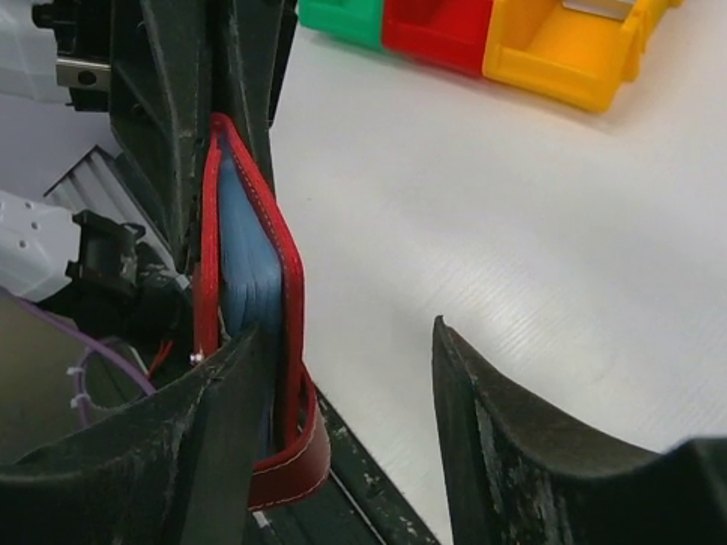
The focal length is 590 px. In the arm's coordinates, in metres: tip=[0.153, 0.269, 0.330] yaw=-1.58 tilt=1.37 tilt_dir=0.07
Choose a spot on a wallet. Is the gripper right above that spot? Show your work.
Wallet: at (241, 295)
Going straight down, the gripper lands at: (346, 339)
Gap right in the image ≈ -0.015 m
Gap up in the image ≈ 0.004 m
Image right, in the arm's axes = (cos(yaw), sin(yaw)) = (cos(-1.58), sin(-1.58)) = (-0.009, -1.000)
Image up, in the arm's axes = (-sin(yaw), cos(yaw)) = (1.000, -0.009)
Move = gap right * image right + gap up * image up = -0.015 * (-0.009, -1.000) + 0.004 * (1.000, -0.009) = (0.004, 0.015) m
New position = tip + move = (0.153, 0.269) + (0.004, 0.015) = (0.157, 0.284) m
Distance to move = sqrt(0.004^2 + 0.015^2) = 0.016 m
Lined up (within 0.02 m)? 0.016 < 0.02, so yes
